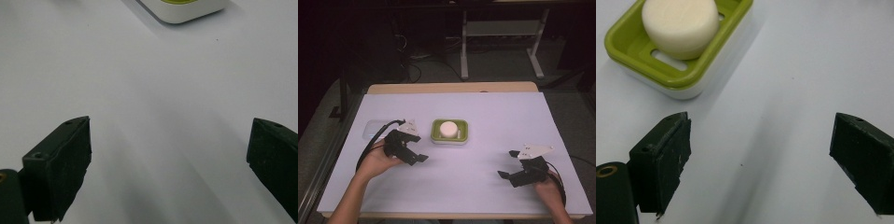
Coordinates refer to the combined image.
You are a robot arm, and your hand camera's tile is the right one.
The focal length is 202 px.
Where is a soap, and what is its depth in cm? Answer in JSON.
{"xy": [680, 22], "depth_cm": 16.4}
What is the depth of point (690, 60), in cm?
19.1
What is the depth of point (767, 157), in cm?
17.3
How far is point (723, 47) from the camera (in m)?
0.178
